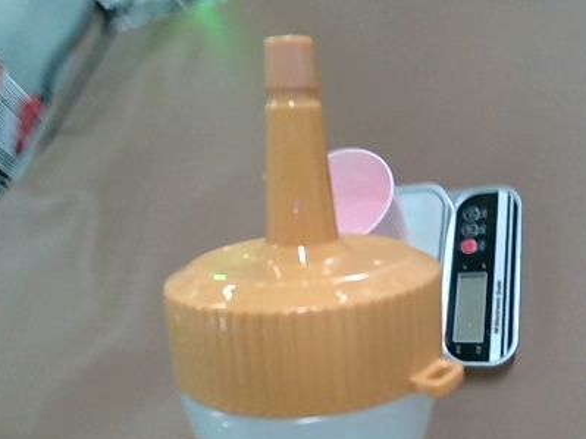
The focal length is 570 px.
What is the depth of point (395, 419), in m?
0.11
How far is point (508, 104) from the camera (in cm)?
50.4
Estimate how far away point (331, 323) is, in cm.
9.3
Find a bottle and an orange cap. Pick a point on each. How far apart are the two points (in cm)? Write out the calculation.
Bottle: at (312, 366), depth ≈ 9.4 cm
Orange cap: at (301, 322), depth ≈ 9.2 cm
Offset across the image ≈ 0.8 cm
Depth offset = 9.4 − 9.2 = 0.2 cm
Straight-line distance = √(offset across the image² + depth offset²) = √(0.8² + 0.2²) = 0.8 cm
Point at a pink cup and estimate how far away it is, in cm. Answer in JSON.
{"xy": [360, 175], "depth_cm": 37.1}
